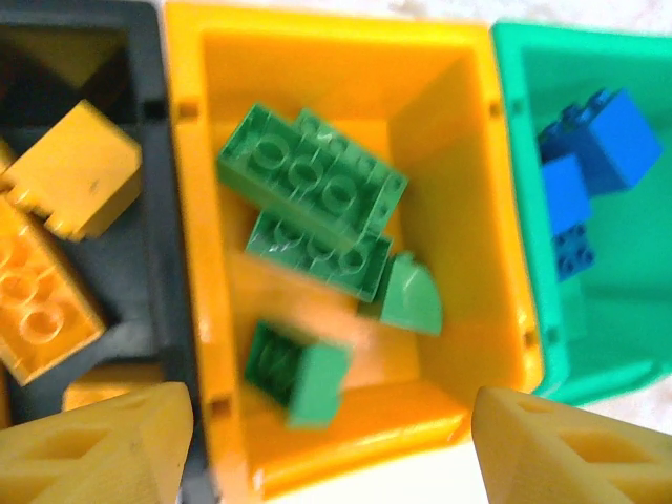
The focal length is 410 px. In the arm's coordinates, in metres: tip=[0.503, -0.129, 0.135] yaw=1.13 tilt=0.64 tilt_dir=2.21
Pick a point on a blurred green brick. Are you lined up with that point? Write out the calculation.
Blurred green brick: at (295, 372)
Spot straight below the gripper: (261, 353)
Error right in the image ≈ 0.009 m
Error up in the image ≈ -0.005 m
Image right, in the arm's axes = (cos(yaw), sin(yaw)) = (cos(1.13), sin(1.13)) = (0.427, 0.904)
Image up, in the arm's axes = (-sin(yaw), cos(yaw)) = (-0.904, 0.427)
Move = error right · image right + error up · image up = 0.009 · (0.427, 0.904) + (-0.005) · (-0.904, 0.427) = (0.008, 0.006) m
New position = tip + move = (0.503, -0.129) + (0.008, 0.006) = (0.511, -0.123) m
Length of the move = √(0.008² + 0.006²) = 0.010 m
Lined up (within 0.02 m)? 0.010 < 0.02, so yes
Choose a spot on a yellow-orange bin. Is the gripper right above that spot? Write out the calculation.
Yellow-orange bin: at (452, 126)
Spot straight below the gripper: (261, 353)
Error right in the image ≈ 0.070 m
Error up in the image ≈ 0.097 m
Image right, in the arm's axes = (cos(yaw), sin(yaw)) = (cos(1.13), sin(1.13)) = (0.427, 0.904)
Image up, in the arm's axes = (-sin(yaw), cos(yaw)) = (-0.904, 0.427)
Move = error right · image right + error up · image up = 0.070 · (0.427, 0.904) + 0.097 · (-0.904, 0.427) = (-0.058, 0.105) m
New position = tip + move = (0.503, -0.129) + (-0.058, 0.105) = (0.445, -0.024) m
Length of the move = √((-0.058)² + 0.105²) = 0.120 m
Lined up (within 0.02 m)? 0.120 ≥ 0.02, so no
